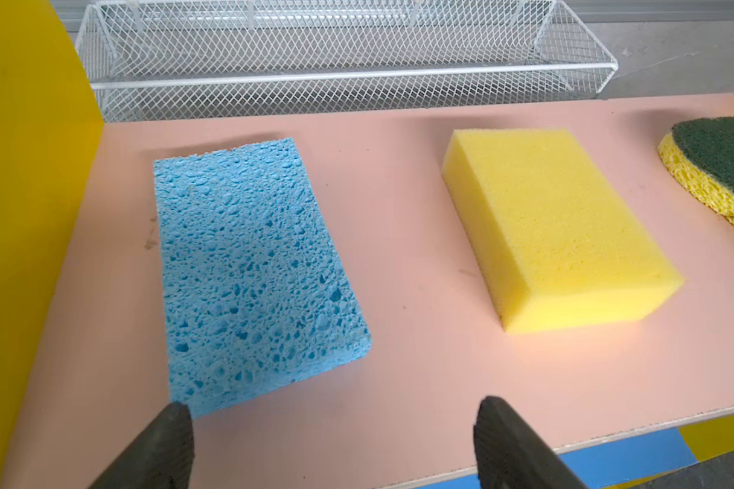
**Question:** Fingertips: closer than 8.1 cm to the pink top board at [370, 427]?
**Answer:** yes

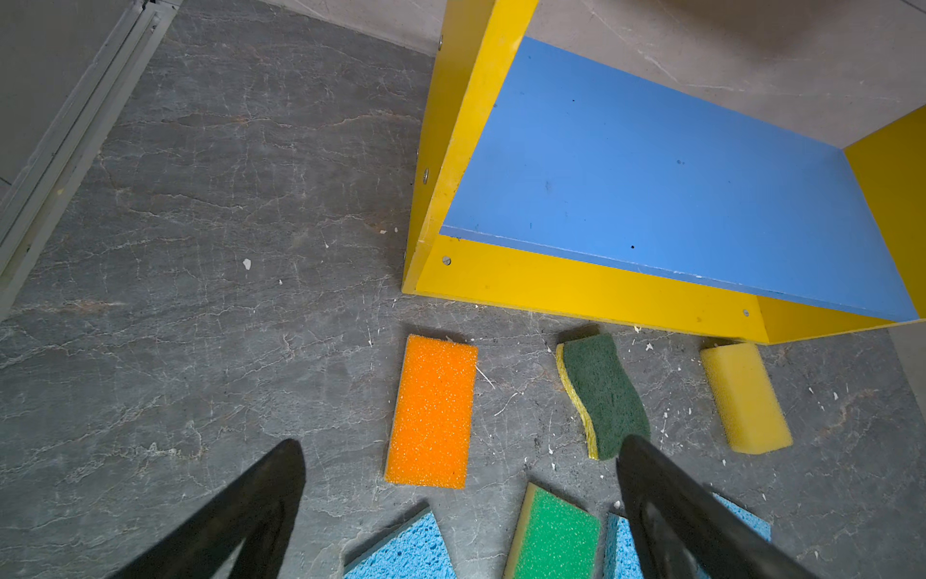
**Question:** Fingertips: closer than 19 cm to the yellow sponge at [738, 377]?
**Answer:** no

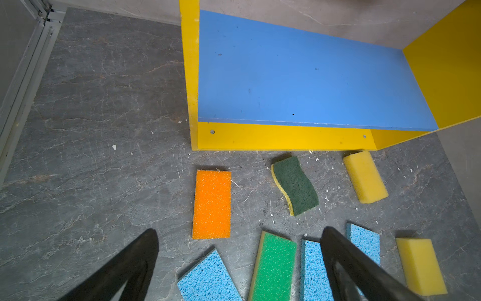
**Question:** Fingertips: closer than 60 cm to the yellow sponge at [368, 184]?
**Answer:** yes

